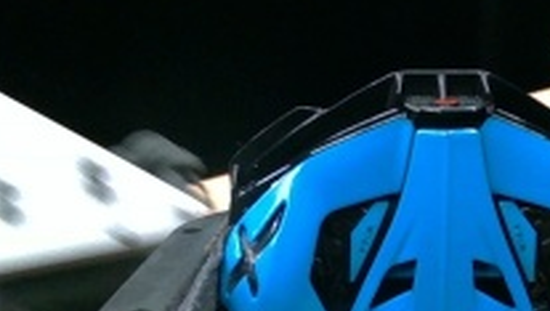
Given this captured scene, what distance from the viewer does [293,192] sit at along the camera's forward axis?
0.071 m

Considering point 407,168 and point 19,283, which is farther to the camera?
point 19,283

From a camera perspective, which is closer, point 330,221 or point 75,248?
point 330,221

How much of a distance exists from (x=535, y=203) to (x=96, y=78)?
4.209ft

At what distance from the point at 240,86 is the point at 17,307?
124.8 cm

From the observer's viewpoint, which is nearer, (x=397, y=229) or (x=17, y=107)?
(x=397, y=229)

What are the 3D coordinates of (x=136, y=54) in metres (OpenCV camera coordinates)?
(-0.275, -0.205, 1.283)

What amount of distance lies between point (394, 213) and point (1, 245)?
11.3cm

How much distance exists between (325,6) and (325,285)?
1367 mm

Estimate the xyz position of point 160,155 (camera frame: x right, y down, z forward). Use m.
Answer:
(-0.033, 0.000, 0.180)

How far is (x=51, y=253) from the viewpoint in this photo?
0.496ft

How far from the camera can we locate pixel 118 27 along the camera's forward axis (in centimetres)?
125.3

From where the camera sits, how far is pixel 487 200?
65mm

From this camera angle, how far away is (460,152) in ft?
0.214

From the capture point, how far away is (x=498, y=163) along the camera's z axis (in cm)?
6.6

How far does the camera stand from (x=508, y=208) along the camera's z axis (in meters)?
0.067

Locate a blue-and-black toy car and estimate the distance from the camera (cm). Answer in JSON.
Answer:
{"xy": [445, 296], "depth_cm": 6.7}

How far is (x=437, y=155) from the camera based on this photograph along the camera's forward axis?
0.066 meters
